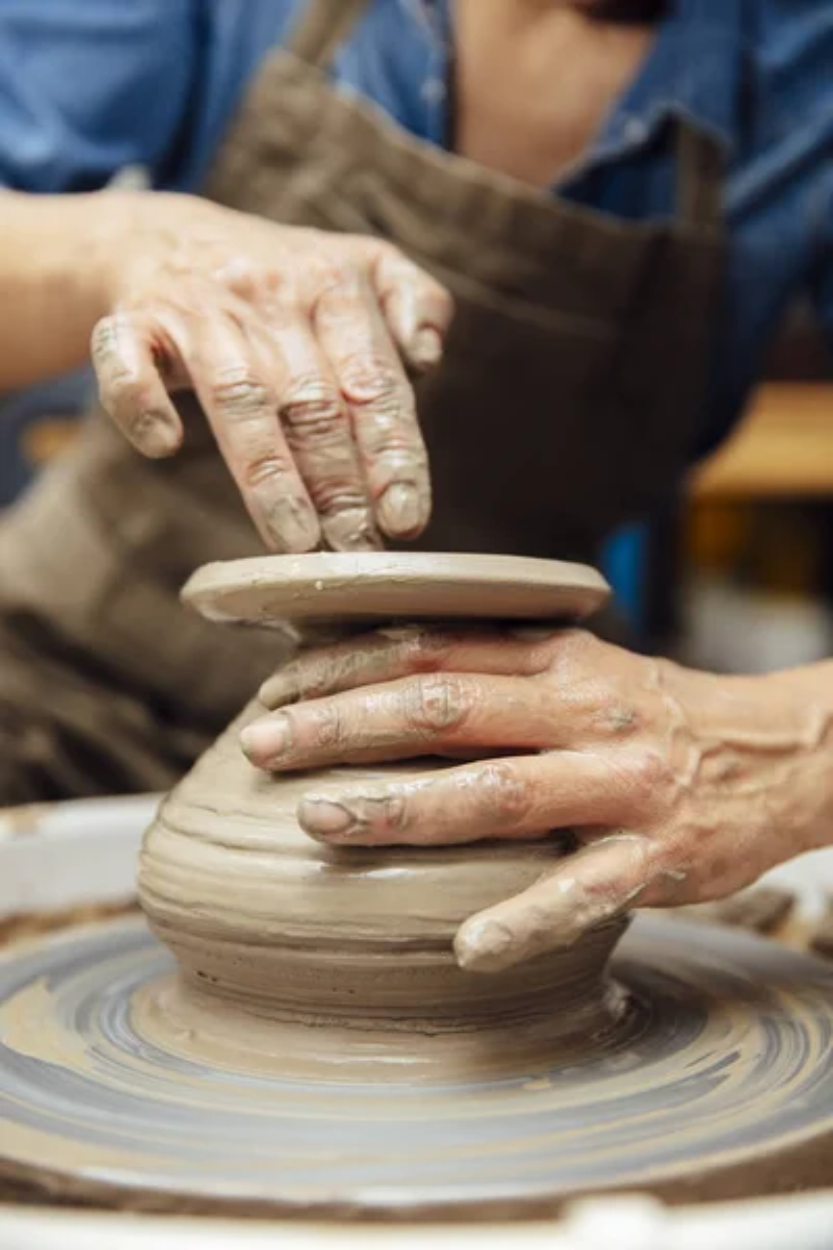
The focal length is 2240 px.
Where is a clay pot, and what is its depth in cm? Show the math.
Location: (340, 901)
Opposite edges: (161, 813), (598, 1026)
Apparent span = √((598 − 161)² + (1026 − 813)²) = 486 px
Real span ≈ 14.2 cm
Distance from the camera = focal length × real span ÷ apparent span = 2240 × 14.2 ÷ 486 = 65.4 cm
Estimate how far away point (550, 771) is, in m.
0.639
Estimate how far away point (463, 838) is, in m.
0.638
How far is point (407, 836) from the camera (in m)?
0.630
